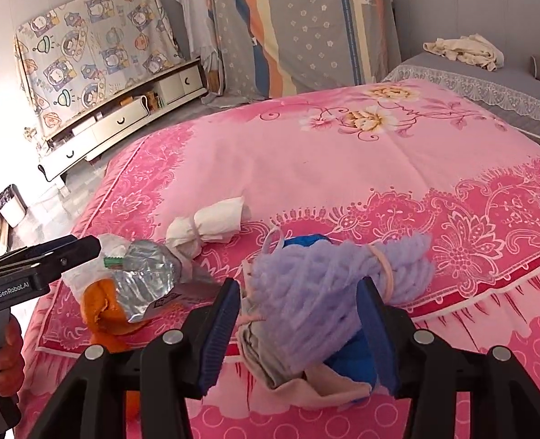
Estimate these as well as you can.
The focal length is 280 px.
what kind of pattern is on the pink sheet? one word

Floral

So how far away from us is the blue cloth at x=354, y=356 in this picture?

~12.8 centimeters.

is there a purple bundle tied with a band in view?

Yes, there is.

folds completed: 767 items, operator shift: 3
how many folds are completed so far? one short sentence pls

767 items have been folded so far.

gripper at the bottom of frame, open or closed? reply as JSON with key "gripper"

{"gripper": "open"}

Find the real distance, not the image one, between the blue cloth at x=354, y=356 and the pale cloth at x=299, y=378.

~3.1 centimeters.

